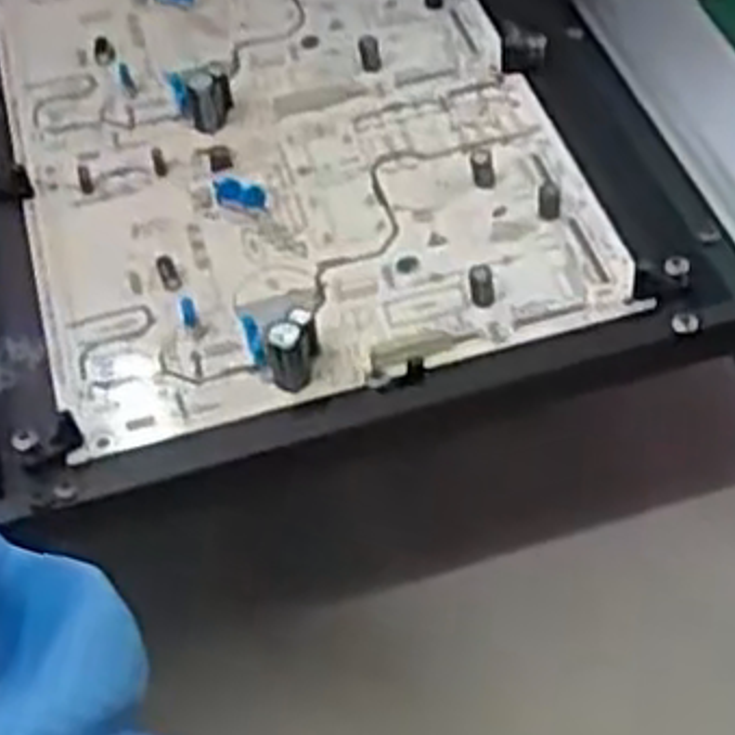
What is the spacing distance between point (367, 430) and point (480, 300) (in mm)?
71

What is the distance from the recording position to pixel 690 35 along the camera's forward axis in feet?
1.882

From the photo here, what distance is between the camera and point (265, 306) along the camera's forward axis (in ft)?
1.617

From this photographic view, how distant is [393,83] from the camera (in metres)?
0.585

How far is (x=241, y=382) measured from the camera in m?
0.479

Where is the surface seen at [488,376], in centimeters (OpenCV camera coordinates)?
(4.0, 0.3, 46.5)

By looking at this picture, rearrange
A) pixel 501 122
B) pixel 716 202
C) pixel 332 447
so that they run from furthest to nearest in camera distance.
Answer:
pixel 501 122 > pixel 716 202 > pixel 332 447

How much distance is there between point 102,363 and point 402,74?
18.5 cm

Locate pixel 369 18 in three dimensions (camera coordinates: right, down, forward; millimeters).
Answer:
(1, -151, 621)

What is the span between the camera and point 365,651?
0.514 metres

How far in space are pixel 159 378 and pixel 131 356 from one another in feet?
0.047

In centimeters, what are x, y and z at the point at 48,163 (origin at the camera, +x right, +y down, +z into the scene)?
(-12.2, -7.9, 56.3)

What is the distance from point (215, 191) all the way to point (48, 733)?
293mm

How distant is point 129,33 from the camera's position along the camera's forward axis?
631 mm

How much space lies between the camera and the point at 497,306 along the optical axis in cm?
48.5

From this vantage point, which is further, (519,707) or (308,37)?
(308,37)

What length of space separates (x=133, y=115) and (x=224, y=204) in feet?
0.250

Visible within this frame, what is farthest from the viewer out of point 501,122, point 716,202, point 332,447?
point 501,122

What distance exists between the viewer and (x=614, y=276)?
19.54 inches

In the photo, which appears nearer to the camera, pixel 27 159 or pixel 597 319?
pixel 597 319

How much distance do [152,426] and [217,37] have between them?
0.217 m

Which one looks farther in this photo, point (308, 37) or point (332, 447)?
point (308, 37)

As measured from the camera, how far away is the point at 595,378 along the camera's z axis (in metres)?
0.465
